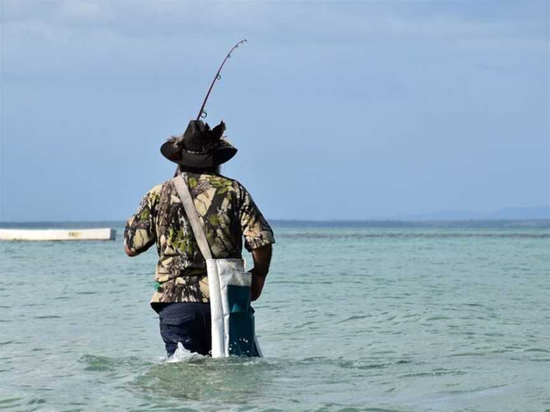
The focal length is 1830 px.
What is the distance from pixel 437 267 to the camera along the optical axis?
52652mm

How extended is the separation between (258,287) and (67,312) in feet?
46.9

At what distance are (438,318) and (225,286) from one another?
40.9 ft

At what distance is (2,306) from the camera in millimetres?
27499

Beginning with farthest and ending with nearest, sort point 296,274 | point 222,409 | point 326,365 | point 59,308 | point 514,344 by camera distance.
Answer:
point 296,274 > point 59,308 > point 514,344 > point 326,365 > point 222,409

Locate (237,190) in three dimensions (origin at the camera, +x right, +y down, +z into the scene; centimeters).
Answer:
(-24, -10, 1182)

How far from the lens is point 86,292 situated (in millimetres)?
33933

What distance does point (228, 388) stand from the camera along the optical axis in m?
12.2

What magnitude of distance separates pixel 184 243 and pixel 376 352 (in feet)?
20.8

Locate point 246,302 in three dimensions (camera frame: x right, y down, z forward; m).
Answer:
(-0.19, 0.64, 12.17)

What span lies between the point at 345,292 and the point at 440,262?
26.6m

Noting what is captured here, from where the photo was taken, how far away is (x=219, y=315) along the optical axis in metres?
11.9

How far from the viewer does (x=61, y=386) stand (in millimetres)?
13405

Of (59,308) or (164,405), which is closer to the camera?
(164,405)

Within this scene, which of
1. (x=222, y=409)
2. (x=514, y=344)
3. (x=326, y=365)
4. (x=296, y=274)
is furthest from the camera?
(x=296, y=274)

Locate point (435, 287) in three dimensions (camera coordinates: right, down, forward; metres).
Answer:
(3.16, 1.61, 36.09)

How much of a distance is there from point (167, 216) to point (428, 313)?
13.9 m

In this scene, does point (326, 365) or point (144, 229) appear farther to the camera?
point (326, 365)

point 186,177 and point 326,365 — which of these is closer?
point 186,177

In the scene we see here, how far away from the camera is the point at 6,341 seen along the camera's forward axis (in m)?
19.4

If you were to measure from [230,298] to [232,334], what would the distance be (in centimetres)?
29

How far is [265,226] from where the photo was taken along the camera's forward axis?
11893mm

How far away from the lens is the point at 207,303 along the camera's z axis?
469 inches
